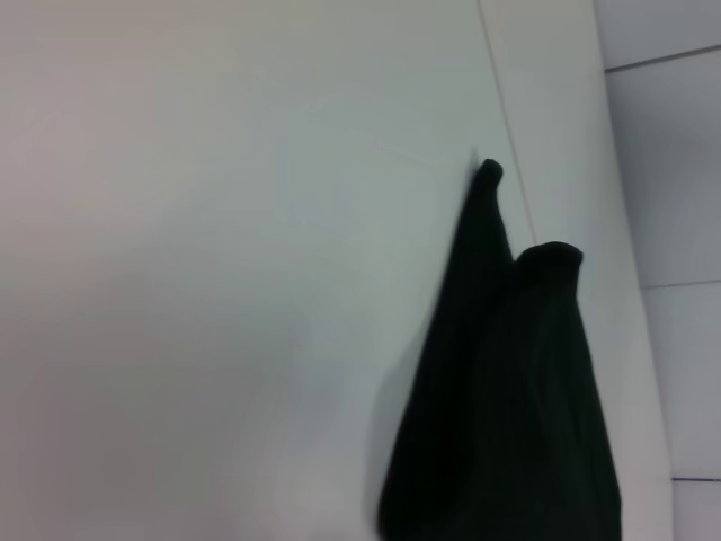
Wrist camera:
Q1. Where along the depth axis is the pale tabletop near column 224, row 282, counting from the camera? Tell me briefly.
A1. Somewhere near 15.1 centimetres.

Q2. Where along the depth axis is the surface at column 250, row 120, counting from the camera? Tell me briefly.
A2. Somewhere near 16.7 centimetres.

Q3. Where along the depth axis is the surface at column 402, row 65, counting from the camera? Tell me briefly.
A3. Somewhere near 26.6 centimetres.

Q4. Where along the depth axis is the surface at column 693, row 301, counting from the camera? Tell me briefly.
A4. Somewhere near 110.1 centimetres.

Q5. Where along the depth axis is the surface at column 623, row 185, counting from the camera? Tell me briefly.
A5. Somewhere near 101.9 centimetres.

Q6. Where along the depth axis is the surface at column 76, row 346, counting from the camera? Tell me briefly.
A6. Somewhere near 11.5 centimetres.

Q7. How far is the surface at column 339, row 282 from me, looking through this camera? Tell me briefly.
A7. About 19.9 centimetres from the camera.

